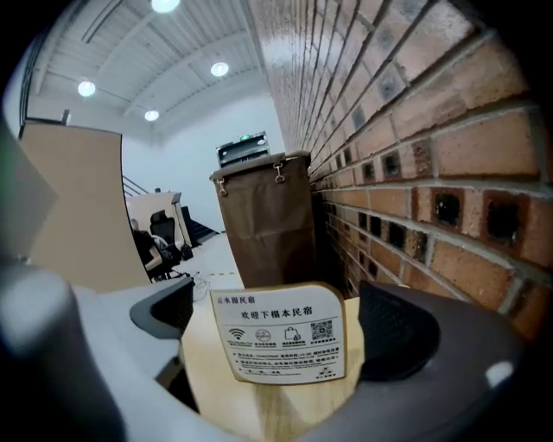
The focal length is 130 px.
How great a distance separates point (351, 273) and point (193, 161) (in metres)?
5.547

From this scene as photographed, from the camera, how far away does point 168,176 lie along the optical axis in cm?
435.8

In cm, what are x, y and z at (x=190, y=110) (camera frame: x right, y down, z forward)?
(-337.4, -428.1, 371.8)

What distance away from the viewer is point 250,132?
387.0 centimetres

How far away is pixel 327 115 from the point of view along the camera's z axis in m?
0.355

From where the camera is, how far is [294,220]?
45.7cm

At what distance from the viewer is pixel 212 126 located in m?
3.877

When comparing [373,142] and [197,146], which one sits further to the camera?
[197,146]

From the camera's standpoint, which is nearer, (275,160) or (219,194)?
(275,160)

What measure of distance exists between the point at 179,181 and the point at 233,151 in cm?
254.7

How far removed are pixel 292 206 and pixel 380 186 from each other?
284mm

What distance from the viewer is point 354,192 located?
1.066ft

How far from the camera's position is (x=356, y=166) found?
0.282 meters

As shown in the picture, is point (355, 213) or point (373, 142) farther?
point (355, 213)

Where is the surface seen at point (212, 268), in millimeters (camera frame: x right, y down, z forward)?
(-1080, 876, 2005)

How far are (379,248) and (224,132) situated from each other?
5.195m

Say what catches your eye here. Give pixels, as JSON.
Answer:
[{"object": "card stand", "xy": [281, 343]}]

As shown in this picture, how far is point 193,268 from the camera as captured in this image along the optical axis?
2.115 metres
